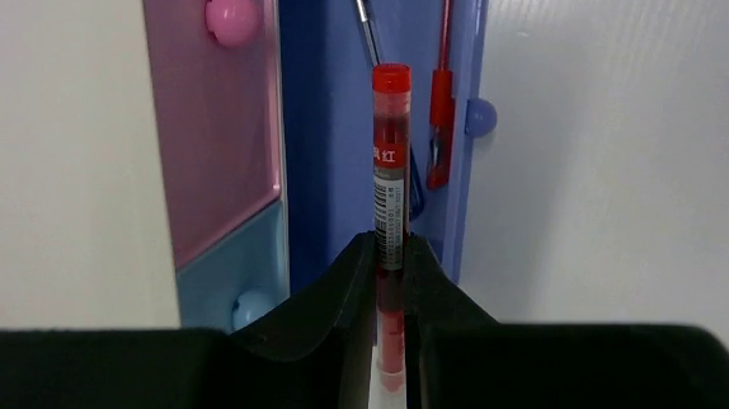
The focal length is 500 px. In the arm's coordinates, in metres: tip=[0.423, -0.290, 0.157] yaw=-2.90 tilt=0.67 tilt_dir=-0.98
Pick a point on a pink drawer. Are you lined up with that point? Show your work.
Pink drawer: pixel (203, 109)
Where the gripper would land if lowered vertically: (388, 246)
Gap right in the image ≈ -0.061 m
Gap up in the image ≈ 0.040 m
Image right, in the arm's axes = (cos(yaw), sin(yaw)) = (cos(-2.90), sin(-2.90)) = (-0.971, -0.239)
Image up, in the arm's axes = (-sin(yaw), cos(yaw)) = (0.239, -0.971)
Move = gap right · image right + gap up · image up = -0.061 · (-0.971, -0.239) + 0.040 · (0.239, -0.971) = (0.069, -0.024) m
Target = tip + move = (0.423, -0.290) + (0.069, -0.024) = (0.492, -0.314) m
Length of the move = √(0.069² + (-0.024)²) = 0.073 m
Lined up (within 0.02 m)? 0.073 ≥ 0.02, so no
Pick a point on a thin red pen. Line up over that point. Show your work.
Thin red pen: pixel (389, 170)
Where the gripper would land if lowered vertically: (388, 246)
Gap right in the image ≈ 0.005 m
Gap up in the image ≈ 0.026 m
Image right, in the arm's axes = (cos(yaw), sin(yaw)) = (cos(-2.90), sin(-2.90)) = (-0.971, -0.239)
Image up, in the arm's axes = (-sin(yaw), cos(yaw)) = (0.239, -0.971)
Move = gap right · image right + gap up · image up = 0.005 · (-0.971, -0.239) + 0.026 · (0.239, -0.971) = (0.001, -0.026) m
Target = tip + move = (0.423, -0.290) + (0.001, -0.026) = (0.424, -0.316) m
Length of the move = √(0.001² + (-0.026)²) = 0.026 m
Lined up already (within 0.02 m)? 0.026 ≥ 0.02, so no
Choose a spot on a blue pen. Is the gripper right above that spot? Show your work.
Blue pen: pixel (361, 1)
Where the gripper would land if lowered vertically: (388, 246)
Gap right in the image ≈ -0.053 m
Gap up in the image ≈ 0.084 m
Image right, in the arm's axes = (cos(yaw), sin(yaw)) = (cos(-2.90), sin(-2.90)) = (-0.971, -0.239)
Image up, in the arm's axes = (-sin(yaw), cos(yaw)) = (0.239, -0.971)
Move = gap right · image right + gap up · image up = -0.053 · (-0.971, -0.239) + 0.084 · (0.239, -0.971) = (0.072, -0.069) m
Target = tip + move = (0.423, -0.290) + (0.072, -0.069) = (0.495, -0.359) m
Length of the move = √(0.072² + (-0.069)²) = 0.100 m
Lined up (within 0.02 m)? 0.100 ≥ 0.02, so no
